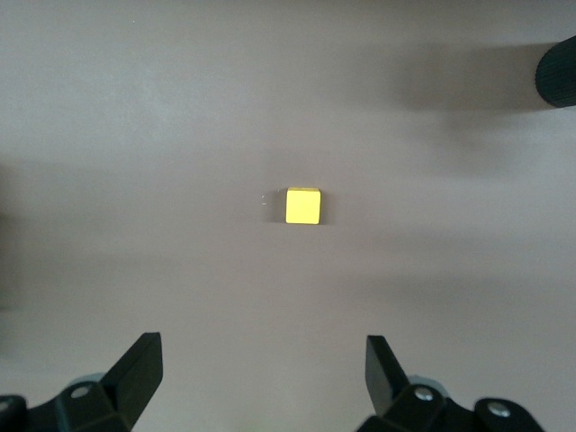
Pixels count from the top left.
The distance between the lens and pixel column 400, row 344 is six hundred sixteen millimetres.
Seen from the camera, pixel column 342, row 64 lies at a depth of five hundred thirty-two millimetres.
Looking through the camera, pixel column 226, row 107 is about five hundred forty-nine millimetres away.
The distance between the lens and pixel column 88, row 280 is six hundred ten millimetres.
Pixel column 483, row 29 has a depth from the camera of five hundred eighteen millimetres.
